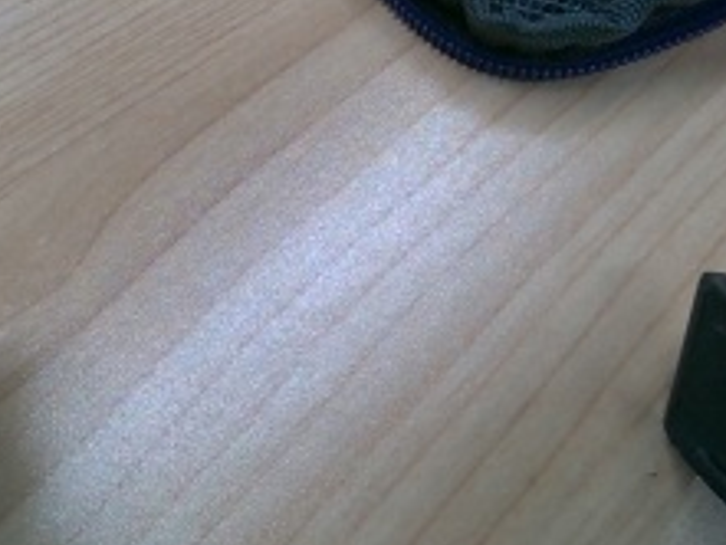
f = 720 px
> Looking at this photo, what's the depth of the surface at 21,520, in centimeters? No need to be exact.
It's about 9 centimeters away.
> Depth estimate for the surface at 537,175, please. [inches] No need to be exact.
Maybe 5 inches.
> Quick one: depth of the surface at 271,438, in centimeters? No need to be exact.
Roughly 9 centimeters from the viewpoint.
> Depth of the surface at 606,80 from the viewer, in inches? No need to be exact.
The depth is 5 inches.
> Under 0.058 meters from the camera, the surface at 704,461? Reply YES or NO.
NO
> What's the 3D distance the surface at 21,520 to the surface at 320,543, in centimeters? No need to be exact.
Around 4 centimeters.
